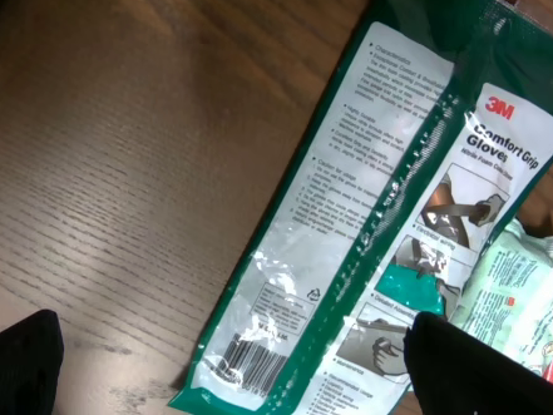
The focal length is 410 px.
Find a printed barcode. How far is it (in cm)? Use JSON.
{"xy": [251, 365], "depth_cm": 25.1}
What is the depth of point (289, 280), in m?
0.242
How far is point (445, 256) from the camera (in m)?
0.236
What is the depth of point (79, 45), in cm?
21.4
